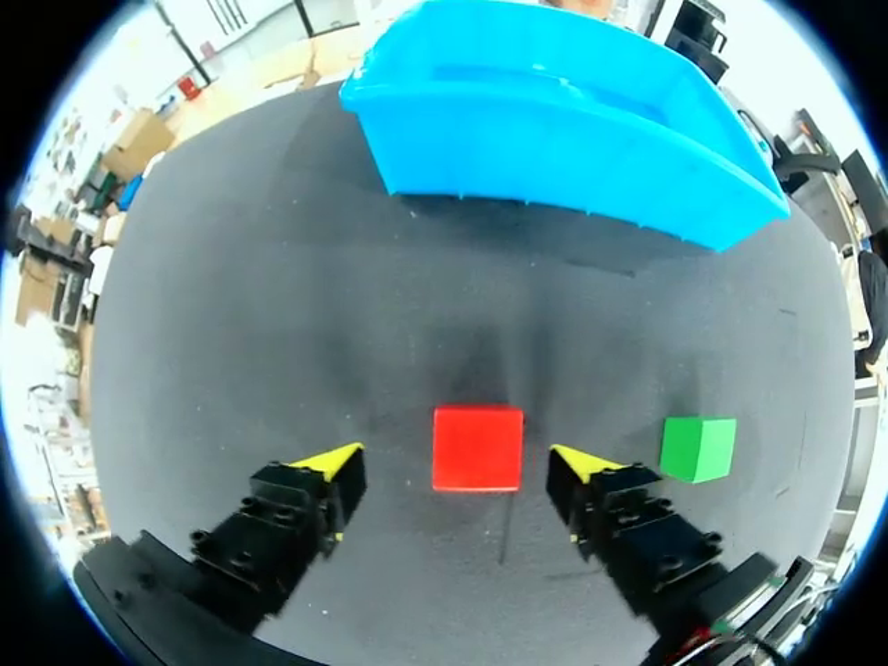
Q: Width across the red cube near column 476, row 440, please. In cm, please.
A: 3
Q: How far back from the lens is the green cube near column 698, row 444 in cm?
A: 9
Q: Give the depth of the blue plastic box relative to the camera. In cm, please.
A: 7
